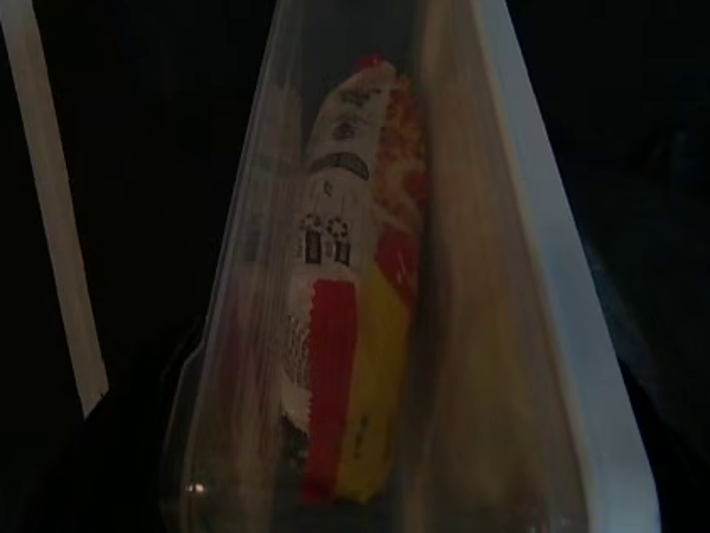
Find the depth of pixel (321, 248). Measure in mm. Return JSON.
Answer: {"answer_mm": 124}
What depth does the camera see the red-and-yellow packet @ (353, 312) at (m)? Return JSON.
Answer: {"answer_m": 0.114}
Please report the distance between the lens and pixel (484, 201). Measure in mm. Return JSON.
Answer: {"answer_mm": 121}
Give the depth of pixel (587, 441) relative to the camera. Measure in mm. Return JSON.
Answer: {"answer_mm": 76}
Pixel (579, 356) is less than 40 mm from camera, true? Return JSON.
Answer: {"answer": false}
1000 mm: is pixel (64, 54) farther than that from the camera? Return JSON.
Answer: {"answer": false}
